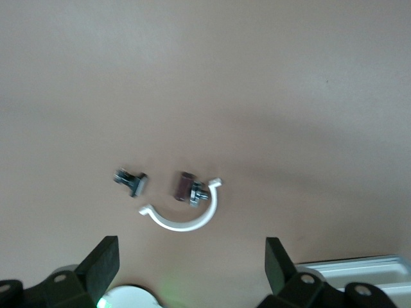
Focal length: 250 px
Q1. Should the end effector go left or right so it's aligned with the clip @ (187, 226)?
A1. The clip @ (187, 226)? left.

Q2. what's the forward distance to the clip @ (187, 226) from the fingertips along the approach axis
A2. 0.417m.

